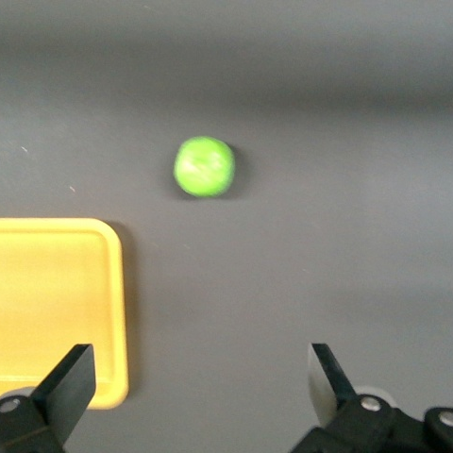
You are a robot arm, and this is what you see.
Q: What's the grasp width for the apple (centimetres)?
A: The apple has a width of 7.3 centimeters.
Q: Looking at this photo, is the apple or the tray farther from where the picture was taken?
A: Seen from the camera, of the apple and the tray the further one is the tray.
